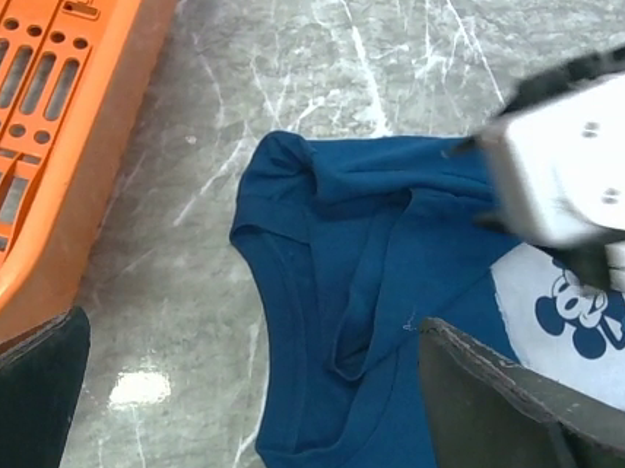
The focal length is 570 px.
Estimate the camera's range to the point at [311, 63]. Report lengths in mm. 453 mm.
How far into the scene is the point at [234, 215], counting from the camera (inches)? 15.3 in.
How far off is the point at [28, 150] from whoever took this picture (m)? 0.351 m.
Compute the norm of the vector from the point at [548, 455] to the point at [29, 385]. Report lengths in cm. 9.4 cm.
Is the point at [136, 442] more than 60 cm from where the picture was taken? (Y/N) N.
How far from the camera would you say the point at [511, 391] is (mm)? 95 mm.
